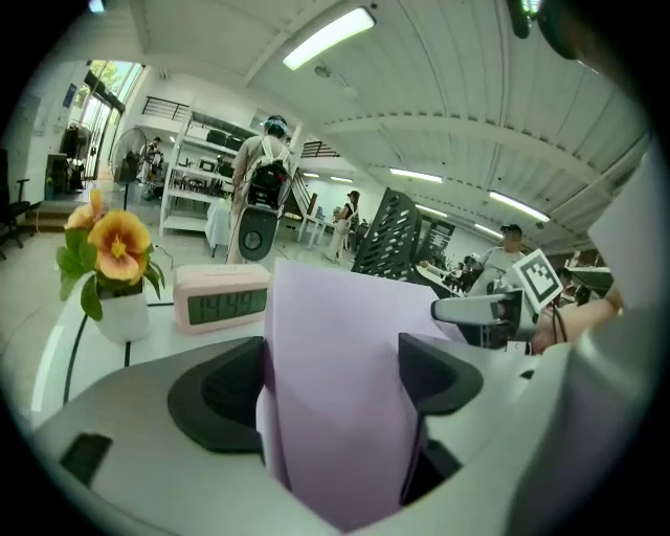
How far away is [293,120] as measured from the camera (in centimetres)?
259.8

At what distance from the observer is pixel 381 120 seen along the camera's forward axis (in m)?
2.038

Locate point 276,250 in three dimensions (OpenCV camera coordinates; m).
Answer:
(-1.050, -0.218, 2.905)

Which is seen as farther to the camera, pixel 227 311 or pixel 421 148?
pixel 421 148

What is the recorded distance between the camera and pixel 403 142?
2542mm

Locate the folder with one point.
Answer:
(336,398)

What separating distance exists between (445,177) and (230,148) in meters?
4.425

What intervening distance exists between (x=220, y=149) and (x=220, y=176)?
411 millimetres

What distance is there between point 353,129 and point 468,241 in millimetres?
5328

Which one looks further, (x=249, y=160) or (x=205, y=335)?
(x=249, y=160)

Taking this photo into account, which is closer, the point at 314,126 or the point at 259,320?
the point at 259,320

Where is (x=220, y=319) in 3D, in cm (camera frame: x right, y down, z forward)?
(-15.1, 7.8, 18.1)

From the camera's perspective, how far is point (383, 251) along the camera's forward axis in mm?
396

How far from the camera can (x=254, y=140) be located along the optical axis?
100.3 centimetres

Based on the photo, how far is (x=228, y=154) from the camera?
6.362 ft

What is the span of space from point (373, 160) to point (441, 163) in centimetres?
191.0

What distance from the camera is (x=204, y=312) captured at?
0.161 m

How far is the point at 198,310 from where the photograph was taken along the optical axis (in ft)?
0.508
